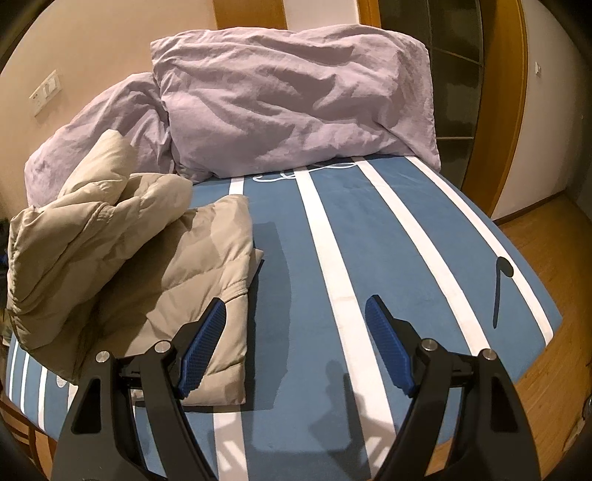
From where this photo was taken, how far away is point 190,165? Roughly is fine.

About 44 cm

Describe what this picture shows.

Two dark gripper fingers reach over a bed with a striped cover, with pillows at the far end, a puffy padded item lying on the left, and a doorway and floor visible to the right.

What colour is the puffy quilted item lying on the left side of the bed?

It is beige.

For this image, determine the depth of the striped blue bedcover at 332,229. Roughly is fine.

About 32 cm

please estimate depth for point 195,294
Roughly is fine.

About 19 cm

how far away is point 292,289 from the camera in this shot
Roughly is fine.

About 25 cm

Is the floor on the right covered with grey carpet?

No, the floor on the right is brown and looks like wood, not grey carpet.

